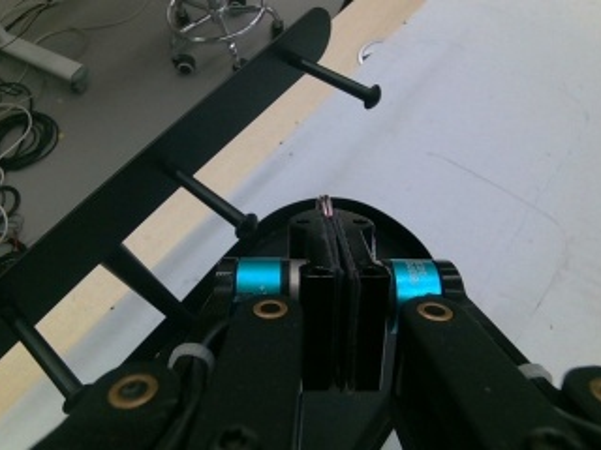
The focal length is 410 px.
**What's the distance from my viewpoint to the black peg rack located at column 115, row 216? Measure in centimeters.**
Depth: 13.4 cm.

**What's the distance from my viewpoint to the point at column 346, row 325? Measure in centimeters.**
Depth: 8.6 cm.

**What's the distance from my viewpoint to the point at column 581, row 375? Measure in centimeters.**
Depth: 5.9 cm.

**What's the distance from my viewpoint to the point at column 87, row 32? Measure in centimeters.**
Depth: 145.9 cm.

